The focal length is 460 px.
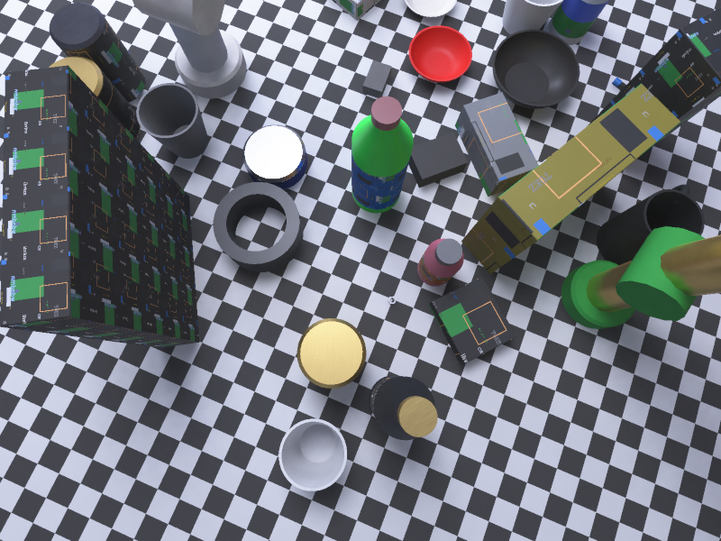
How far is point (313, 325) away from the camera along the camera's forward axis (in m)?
0.495

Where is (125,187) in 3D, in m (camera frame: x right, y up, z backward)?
(-0.224, 0.080, -0.440)

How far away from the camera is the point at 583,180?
1.568 feet

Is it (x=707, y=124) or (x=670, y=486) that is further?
(x=707, y=124)

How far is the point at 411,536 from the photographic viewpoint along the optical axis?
0.551 meters

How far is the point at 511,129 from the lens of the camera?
2.004 ft

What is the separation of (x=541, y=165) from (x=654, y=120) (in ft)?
0.453

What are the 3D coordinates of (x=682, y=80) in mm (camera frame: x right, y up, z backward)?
(352, 207, -503)

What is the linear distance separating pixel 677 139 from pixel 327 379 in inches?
24.11

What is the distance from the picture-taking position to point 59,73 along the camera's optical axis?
36.3 cm

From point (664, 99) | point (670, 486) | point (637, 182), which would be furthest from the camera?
point (637, 182)

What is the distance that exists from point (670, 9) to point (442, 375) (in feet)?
2.214

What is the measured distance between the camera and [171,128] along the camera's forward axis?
2.122 ft

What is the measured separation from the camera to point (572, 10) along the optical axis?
0.646 meters

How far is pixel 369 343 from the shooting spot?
1.967ft

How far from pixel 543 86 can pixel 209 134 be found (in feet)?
1.622

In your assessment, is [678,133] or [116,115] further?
[678,133]

